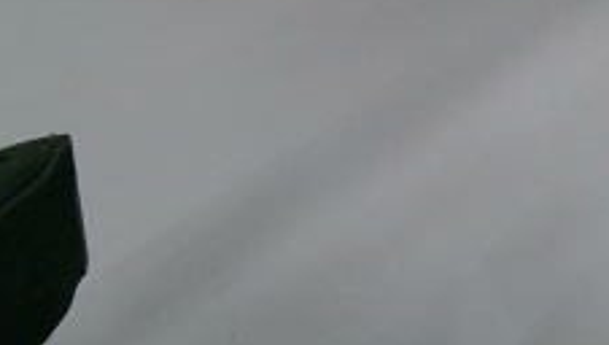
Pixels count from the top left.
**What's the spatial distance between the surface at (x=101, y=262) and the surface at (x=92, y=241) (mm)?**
~8 mm.

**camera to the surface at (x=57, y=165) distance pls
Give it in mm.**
~85 mm.

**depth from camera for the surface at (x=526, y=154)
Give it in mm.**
~167 mm.

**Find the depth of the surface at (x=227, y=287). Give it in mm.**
~156 mm.

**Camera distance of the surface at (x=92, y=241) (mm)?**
~167 mm.

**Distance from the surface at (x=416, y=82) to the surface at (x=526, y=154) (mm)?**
~42 mm.

